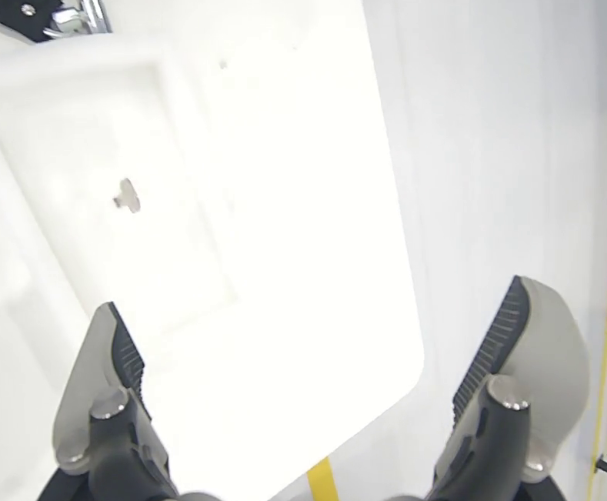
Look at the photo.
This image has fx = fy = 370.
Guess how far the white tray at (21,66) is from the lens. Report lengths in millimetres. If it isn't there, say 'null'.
266
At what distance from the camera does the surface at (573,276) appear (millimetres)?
2285
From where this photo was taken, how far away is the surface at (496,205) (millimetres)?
1755
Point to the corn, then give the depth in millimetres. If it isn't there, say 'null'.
null
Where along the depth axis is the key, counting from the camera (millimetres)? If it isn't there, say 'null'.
316
